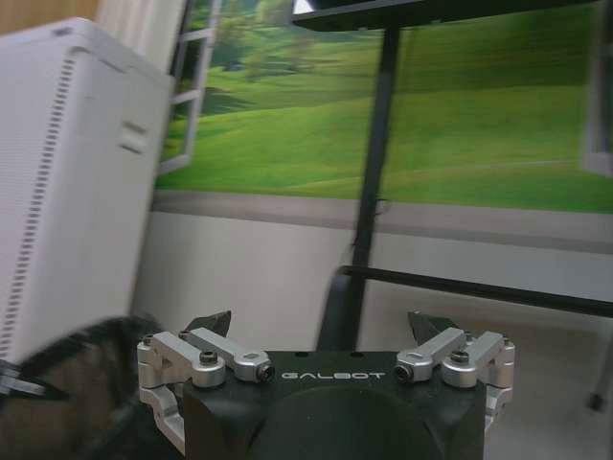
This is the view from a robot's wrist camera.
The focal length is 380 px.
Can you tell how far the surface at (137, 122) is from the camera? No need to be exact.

1004 mm

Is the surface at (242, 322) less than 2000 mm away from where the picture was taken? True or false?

True

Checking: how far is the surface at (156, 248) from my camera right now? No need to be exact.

1364 mm

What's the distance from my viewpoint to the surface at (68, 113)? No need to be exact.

849 mm

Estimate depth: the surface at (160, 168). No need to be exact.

1399 mm

